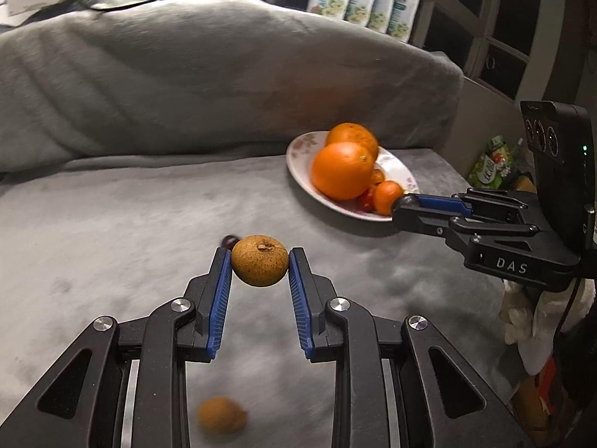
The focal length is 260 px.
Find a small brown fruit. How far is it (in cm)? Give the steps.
Location: (259, 257)
Edge pixels: (231, 260), (287, 260)
Size in pixels = 287 - 231 = 56 px
Physical size ≈ 2.5 cm
Depth = focal length * physical size / size in pixels = 260 * 2.5 / 56 = 11.6 cm
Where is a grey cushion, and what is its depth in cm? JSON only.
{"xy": [209, 71], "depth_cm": 25.1}
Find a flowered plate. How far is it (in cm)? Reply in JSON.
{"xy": [304, 148], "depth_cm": 34.1}
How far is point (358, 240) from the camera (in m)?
0.259
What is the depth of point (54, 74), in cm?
19.5
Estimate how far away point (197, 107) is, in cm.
27.5
